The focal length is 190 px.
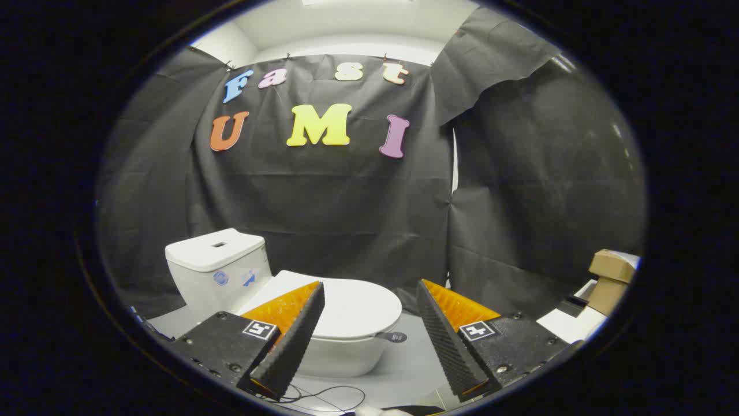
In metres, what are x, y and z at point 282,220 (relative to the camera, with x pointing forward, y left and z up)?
(1.069, 0.580, -0.072)

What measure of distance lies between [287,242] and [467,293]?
1.118 m

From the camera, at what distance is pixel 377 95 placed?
988mm

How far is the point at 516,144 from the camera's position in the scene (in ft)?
1.547

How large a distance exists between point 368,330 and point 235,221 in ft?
3.868

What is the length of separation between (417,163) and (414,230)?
464mm

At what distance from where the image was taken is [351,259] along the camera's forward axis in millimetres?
1152

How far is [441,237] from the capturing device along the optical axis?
3.446ft

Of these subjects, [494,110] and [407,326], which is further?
[407,326]

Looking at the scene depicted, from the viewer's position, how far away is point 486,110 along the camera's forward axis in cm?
57.0

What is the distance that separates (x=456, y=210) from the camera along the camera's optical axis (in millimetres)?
962

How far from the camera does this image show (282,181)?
102.9 cm

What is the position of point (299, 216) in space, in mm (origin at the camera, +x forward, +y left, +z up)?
(1080, 460, -46)

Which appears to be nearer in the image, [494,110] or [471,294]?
[494,110]

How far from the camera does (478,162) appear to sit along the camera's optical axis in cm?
73.5

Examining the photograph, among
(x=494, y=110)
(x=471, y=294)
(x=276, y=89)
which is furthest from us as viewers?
(x=276, y=89)

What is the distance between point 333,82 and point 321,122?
0.374 meters

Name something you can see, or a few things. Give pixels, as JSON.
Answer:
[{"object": "white toilet", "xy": [340, 352]}, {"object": "cardboard box", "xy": [612, 277]}, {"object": "tank", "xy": [217, 266]}]
